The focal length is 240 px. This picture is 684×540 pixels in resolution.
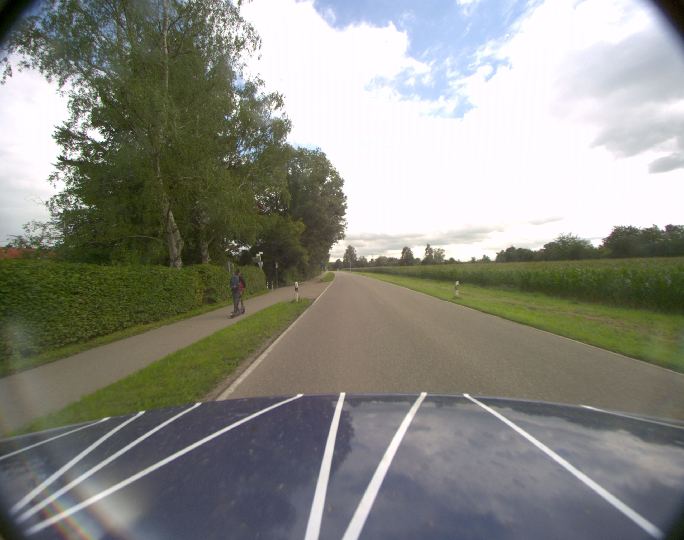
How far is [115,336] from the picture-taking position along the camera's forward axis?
7745 mm

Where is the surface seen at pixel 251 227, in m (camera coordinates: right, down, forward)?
(-7.01, -3.47, 18.35)

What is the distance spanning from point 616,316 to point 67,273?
54.9 feet

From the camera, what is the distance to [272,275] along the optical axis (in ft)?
94.9

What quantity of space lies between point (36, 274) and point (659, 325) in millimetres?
16643

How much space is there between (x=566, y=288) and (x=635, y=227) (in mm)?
80528

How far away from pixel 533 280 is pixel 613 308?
17.7 ft

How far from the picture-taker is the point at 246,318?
33.4 ft

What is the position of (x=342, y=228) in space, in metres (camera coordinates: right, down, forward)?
(-0.14, -6.89, 37.98)

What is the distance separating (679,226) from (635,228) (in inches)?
305

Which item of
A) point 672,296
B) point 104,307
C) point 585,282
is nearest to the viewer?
point 104,307

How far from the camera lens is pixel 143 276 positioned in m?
9.05

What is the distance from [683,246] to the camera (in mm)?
49668

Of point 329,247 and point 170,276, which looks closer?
point 170,276

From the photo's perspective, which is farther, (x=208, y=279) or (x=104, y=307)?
(x=208, y=279)

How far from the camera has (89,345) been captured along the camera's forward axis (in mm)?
6904

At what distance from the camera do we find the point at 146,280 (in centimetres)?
902

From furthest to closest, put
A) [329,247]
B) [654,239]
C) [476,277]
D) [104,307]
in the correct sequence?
[654,239] → [329,247] → [476,277] → [104,307]

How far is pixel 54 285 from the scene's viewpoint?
604 cm

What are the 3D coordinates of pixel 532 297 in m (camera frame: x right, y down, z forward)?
(10.30, 1.36, 13.11)

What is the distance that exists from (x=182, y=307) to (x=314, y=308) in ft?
19.8

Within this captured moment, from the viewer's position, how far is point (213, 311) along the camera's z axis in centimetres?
1243

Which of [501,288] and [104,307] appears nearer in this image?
[104,307]
